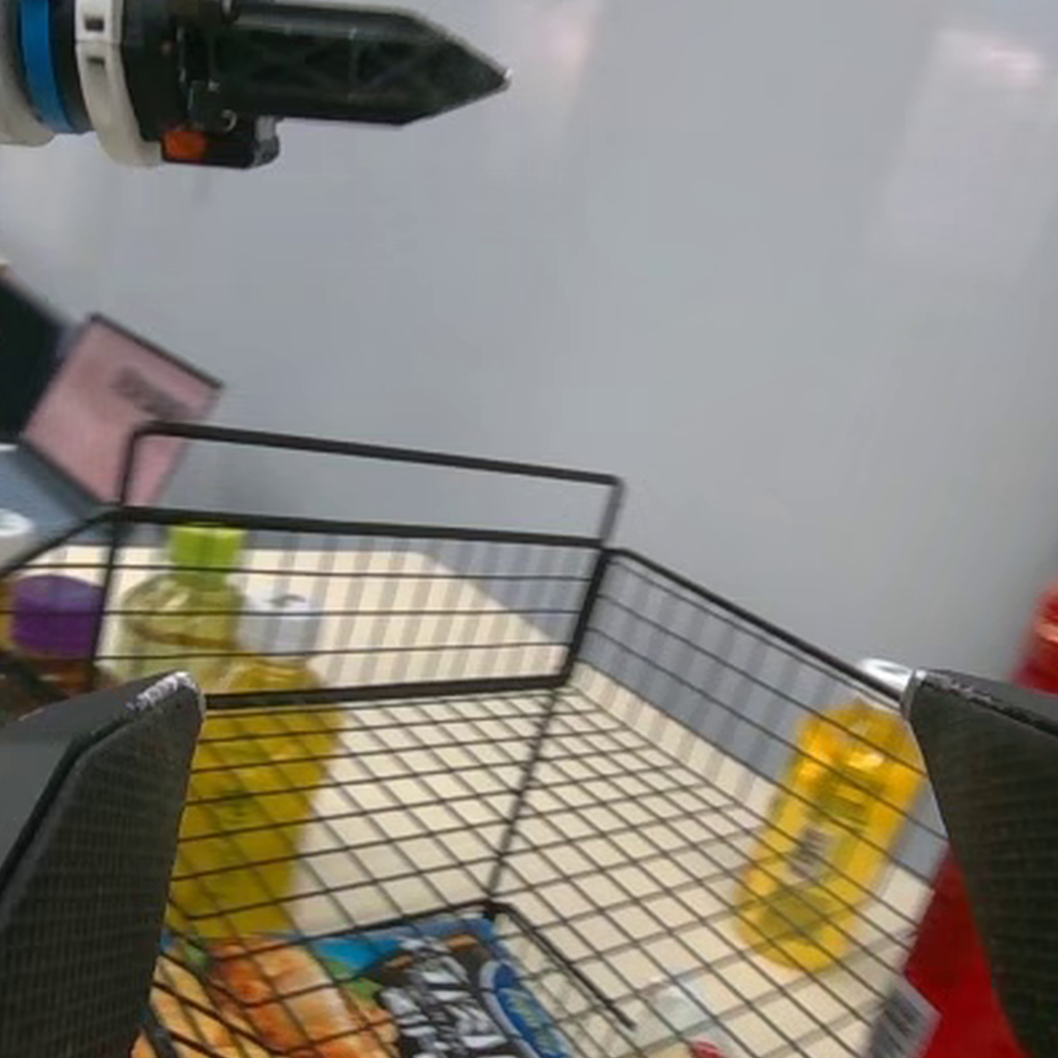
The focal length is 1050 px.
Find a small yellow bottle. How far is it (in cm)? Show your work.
Position in the image: (842, 802)
Opposite edges: (772, 809), (885, 857)
Size in pixels = √((885 − 772)² + (857 − 809)²) = 123 px
Real size ≈ 5.7 cm
Depth = focal length × real size ÷ size in pixels = 1050 × 5.7 ÷ 123 = 48.7 cm
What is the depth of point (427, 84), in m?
0.289
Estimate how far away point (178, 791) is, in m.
0.095
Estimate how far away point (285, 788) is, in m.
0.371
